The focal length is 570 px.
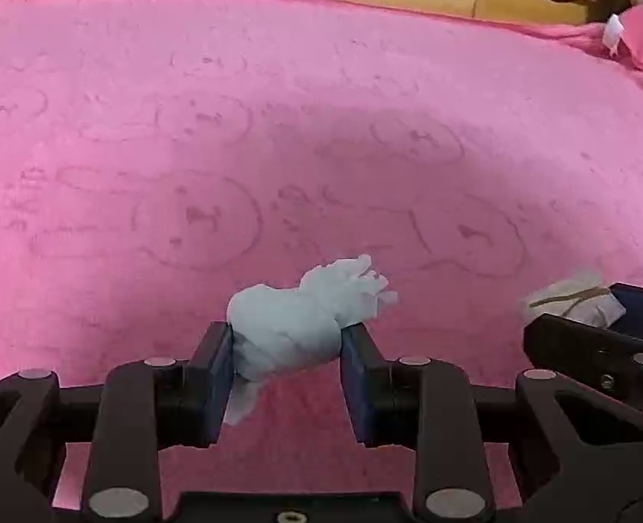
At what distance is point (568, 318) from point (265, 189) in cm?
17.0

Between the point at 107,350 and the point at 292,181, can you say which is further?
the point at 292,181

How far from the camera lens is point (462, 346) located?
22.7 centimetres

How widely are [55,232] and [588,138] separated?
402 mm

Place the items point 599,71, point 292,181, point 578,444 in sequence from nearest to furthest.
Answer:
point 578,444 < point 292,181 < point 599,71

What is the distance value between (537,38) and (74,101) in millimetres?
611

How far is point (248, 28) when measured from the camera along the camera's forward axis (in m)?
0.52

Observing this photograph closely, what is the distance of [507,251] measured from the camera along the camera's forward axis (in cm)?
28.5

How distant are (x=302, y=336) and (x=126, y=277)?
0.360 feet

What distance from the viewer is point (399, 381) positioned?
0.344 feet

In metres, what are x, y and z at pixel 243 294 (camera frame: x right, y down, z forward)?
(-0.022, 0.010, 0.161)

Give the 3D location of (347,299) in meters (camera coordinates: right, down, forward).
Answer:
(0.007, 0.011, 0.159)

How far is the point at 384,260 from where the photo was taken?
26.6cm

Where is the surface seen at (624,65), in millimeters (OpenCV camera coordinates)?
(393, -238, 629)

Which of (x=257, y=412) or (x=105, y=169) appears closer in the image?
(x=257, y=412)

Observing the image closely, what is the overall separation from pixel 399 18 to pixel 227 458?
0.60 metres

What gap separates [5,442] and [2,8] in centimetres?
59.4

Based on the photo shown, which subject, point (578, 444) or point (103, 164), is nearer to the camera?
point (578, 444)

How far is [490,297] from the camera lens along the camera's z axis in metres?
0.26

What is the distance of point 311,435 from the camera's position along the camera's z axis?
192mm

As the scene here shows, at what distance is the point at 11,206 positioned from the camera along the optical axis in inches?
9.83

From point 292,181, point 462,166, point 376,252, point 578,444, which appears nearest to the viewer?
point 578,444

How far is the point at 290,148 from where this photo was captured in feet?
1.10
